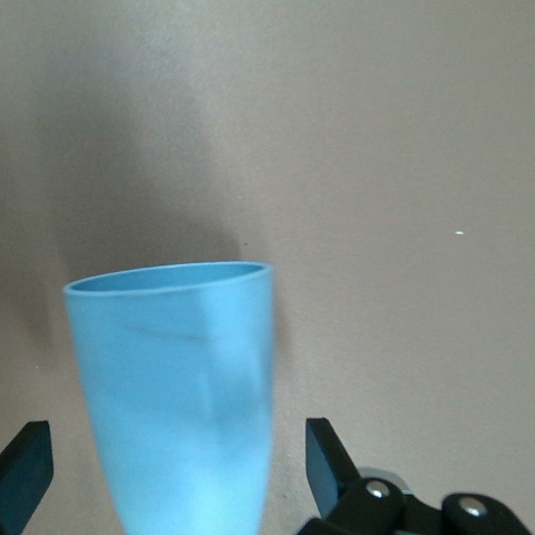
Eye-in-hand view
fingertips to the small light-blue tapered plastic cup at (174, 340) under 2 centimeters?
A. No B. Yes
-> A
